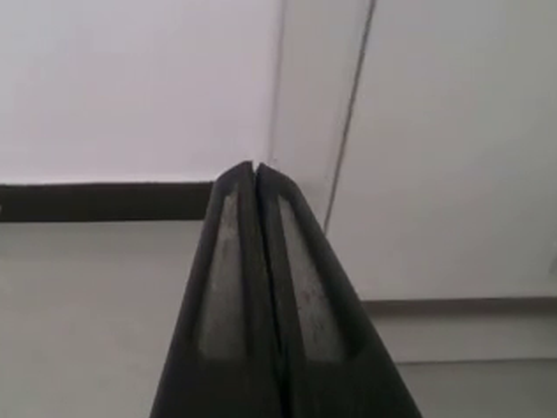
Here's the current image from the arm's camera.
1. What depth would a depth sensor at the camera report for the spot at pixel 90,4? (in mm) Leave out the unit.
607
2. Is it the case that the spot at pixel 312,11 is closer to the camera than the spot at pixel 81,316? Yes or no?
Yes
3. which one closer to camera, the spot at pixel 395,163 or the spot at pixel 214,66?
spot at pixel 395,163
4. I need to know if the spot at pixel 96,207 is closer than 1100 millimeters to the camera. Yes or no?
Yes
